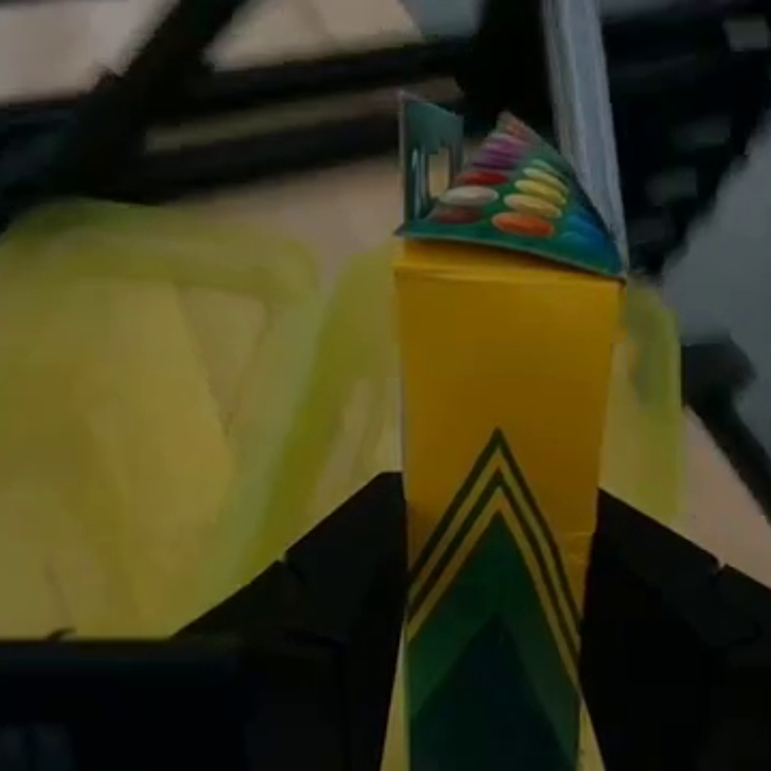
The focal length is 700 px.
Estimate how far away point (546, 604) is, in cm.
8.1
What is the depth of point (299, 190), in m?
0.355
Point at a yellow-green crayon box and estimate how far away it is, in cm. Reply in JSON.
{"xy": [510, 265], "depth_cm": 7.1}
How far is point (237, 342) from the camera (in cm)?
30.1
